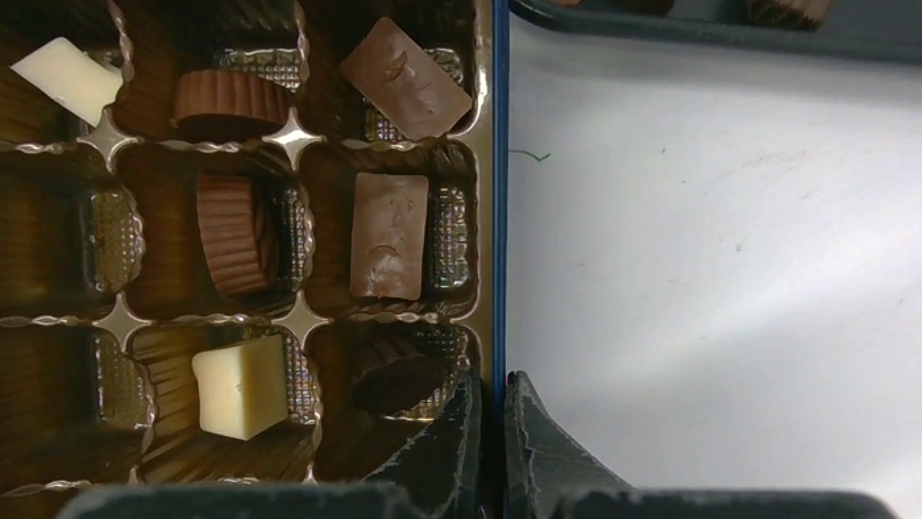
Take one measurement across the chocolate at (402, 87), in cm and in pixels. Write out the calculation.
True size ≈ 2.0 cm
Edges: (379, 111), (431, 58)
Size in the image = √((431 - 379)² + (111 - 58)²) = 74 px
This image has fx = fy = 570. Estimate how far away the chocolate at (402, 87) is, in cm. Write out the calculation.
Depth = focal length × true size / size in the image = 570 × 2.0 / 74 = 15.4 cm
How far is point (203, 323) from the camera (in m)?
0.152
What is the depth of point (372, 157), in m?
0.156
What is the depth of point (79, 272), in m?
0.165
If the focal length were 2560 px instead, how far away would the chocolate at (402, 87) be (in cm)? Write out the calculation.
Depth = focal length × true size / size in the image = 2560 × 2.0 / 74 = 69.2 cm
